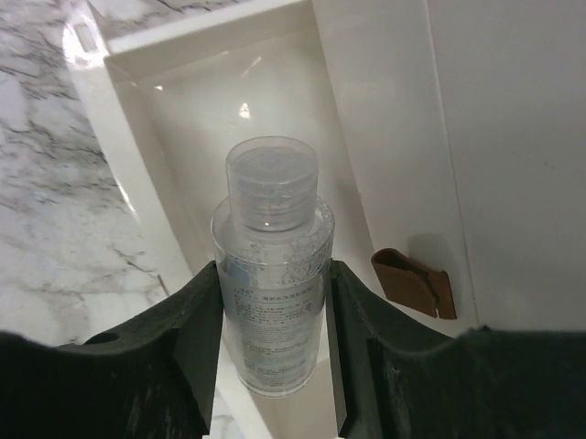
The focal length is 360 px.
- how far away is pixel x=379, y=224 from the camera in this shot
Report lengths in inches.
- It's about 6.4in away.
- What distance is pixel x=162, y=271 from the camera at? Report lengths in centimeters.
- Depth: 16.3cm.
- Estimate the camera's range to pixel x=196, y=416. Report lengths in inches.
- Around 3.8in.
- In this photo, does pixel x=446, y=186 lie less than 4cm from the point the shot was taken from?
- No.
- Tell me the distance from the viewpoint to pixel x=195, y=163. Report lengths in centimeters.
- The depth is 22.7cm.
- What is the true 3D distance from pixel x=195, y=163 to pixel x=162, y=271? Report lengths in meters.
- 0.087m or so.
